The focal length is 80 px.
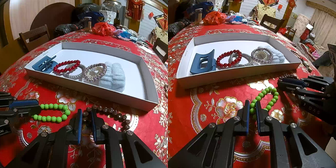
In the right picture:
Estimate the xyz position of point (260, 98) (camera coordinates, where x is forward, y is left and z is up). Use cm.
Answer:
(13.8, -1.4, -2.6)

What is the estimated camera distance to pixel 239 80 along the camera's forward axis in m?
0.160

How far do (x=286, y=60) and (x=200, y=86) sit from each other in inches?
11.07

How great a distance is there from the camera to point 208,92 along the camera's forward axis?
127 mm

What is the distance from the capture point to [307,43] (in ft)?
7.280

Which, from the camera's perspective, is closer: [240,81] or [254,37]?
[240,81]

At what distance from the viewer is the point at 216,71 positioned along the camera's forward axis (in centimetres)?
12.0

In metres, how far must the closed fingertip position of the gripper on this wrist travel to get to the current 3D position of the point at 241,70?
0.065

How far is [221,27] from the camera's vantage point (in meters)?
0.404

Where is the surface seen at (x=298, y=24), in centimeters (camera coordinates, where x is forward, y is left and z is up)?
(229.2, -201.2, 260.6)

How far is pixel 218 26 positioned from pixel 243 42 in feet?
1.147

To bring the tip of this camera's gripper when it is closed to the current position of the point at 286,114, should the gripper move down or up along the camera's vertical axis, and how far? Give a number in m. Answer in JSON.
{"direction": "down", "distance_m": 0.022}

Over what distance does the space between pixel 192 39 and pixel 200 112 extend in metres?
0.246

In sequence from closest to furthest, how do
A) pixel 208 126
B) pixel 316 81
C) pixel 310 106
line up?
pixel 208 126
pixel 310 106
pixel 316 81

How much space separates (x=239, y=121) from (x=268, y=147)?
0.071m

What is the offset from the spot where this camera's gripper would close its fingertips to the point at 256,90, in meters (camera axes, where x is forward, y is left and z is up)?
(0.025, -0.009, 0.024)

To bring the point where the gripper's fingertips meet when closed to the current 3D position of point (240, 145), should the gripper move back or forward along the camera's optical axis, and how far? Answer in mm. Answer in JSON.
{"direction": "back", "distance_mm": 43}

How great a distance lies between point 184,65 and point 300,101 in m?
0.237

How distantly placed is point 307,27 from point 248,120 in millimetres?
3844

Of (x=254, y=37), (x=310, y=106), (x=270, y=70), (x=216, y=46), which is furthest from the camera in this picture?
(x=254, y=37)

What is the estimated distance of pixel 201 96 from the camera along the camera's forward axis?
119 mm

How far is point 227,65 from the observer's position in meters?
0.173

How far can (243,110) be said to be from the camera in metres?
0.094

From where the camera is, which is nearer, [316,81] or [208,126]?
[208,126]

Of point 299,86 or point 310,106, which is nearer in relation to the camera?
point 310,106

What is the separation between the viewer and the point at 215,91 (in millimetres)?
132

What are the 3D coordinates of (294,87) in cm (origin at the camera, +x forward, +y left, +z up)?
(14.0, -8.4, -0.6)
